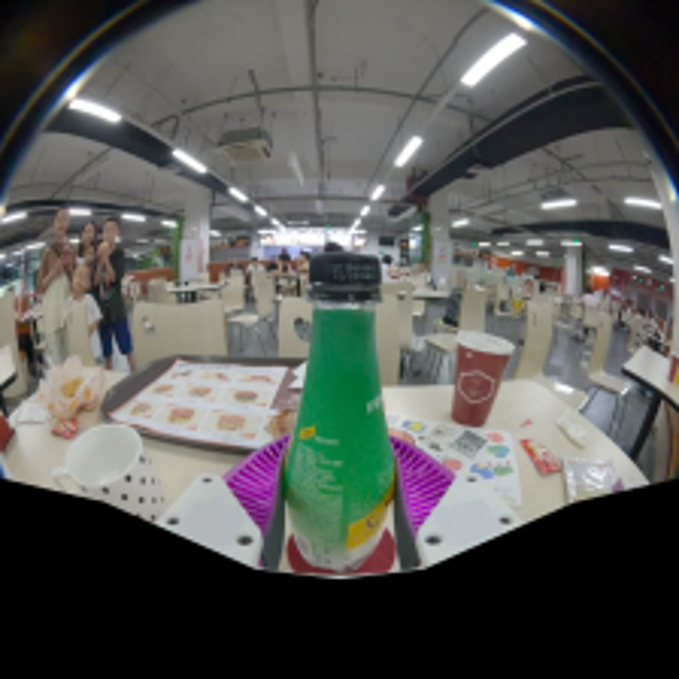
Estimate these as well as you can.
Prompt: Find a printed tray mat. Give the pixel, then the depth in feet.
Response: (201, 401), 1.2 ft

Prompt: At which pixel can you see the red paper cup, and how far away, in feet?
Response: (480, 380), 1.0 ft

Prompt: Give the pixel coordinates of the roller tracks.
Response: Roller tracks not visible

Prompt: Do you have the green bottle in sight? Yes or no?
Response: Yes

